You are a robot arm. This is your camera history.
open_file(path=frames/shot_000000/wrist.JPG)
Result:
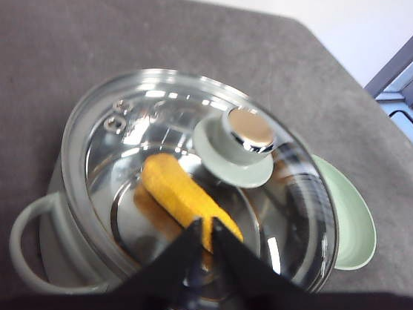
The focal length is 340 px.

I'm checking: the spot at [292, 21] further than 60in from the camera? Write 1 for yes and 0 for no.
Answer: 0
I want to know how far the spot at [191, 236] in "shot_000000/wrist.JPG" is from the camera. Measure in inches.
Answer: 4.3in
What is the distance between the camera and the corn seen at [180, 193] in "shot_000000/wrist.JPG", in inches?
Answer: 12.8in
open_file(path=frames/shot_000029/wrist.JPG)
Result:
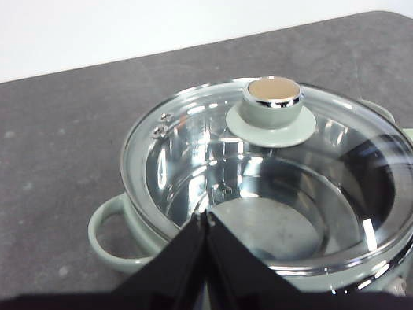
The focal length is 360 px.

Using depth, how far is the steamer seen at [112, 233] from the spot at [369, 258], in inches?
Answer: 11.0in
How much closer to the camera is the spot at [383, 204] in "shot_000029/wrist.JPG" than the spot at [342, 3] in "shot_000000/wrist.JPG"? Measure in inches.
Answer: 30.8in
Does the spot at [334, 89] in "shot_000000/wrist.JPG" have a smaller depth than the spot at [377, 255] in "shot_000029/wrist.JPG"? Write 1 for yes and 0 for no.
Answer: 0
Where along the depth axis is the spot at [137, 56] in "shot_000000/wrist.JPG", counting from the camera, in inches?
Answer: 22.8in
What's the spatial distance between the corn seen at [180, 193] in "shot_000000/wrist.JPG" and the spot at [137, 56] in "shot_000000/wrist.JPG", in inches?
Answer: 13.4in
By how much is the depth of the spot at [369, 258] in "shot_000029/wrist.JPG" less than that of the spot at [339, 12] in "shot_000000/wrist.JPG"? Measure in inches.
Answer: 34.4in
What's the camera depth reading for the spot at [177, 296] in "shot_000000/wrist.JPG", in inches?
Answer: 3.1in
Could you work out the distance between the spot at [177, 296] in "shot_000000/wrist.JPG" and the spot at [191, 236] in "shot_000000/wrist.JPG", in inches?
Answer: 1.2in
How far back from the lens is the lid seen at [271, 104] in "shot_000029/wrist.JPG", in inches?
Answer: 10.0in
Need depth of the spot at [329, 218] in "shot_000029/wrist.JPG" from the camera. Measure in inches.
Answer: 14.3in
